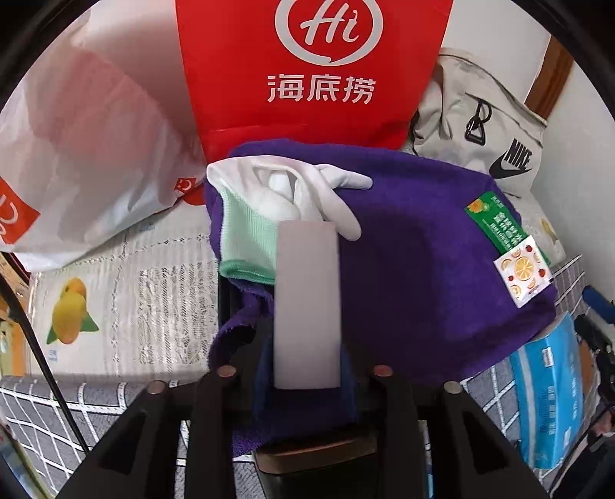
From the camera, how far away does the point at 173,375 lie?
0.437ft

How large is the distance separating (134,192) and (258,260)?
122mm

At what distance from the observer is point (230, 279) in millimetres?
133

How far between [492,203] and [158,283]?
0.367m

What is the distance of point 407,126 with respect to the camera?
0.697 feet

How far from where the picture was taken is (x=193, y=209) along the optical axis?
197mm

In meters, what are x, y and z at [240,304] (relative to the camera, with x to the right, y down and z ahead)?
(-0.036, 0.022, 0.129)

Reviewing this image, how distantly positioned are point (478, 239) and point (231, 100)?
289mm

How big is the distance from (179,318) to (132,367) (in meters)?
0.056

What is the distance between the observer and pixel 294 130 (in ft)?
0.644

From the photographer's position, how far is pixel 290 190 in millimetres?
156

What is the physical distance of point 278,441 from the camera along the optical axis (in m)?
0.080

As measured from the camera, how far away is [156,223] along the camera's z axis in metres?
0.187

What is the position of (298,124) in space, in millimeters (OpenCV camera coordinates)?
(-5, -132, 191)

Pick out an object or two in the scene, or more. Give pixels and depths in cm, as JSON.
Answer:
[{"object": "red paper bag", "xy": [307, 76], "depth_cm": 14.8}, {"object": "purple towel", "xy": [423, 261], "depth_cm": 19.1}, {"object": "grey Nike bag", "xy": [480, 126], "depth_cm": 19.5}, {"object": "white glove", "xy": [292, 192], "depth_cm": 15.7}]

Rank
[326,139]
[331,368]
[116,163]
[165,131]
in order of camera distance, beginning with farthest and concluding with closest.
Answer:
[326,139] → [165,131] → [116,163] → [331,368]

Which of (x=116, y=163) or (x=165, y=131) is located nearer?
(x=116, y=163)

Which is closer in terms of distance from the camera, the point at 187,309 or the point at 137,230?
the point at 187,309
